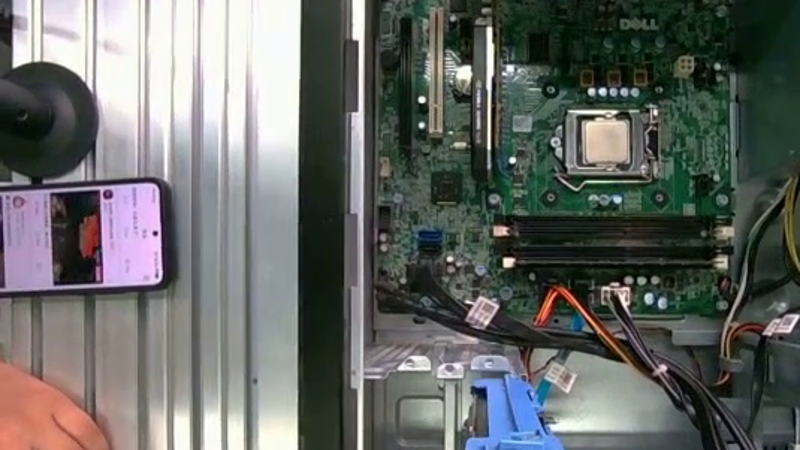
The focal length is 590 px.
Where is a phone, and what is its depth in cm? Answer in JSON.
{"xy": [91, 236], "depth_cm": 41.5}
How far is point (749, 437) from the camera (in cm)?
32.9
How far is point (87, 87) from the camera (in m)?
0.42
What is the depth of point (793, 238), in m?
0.41
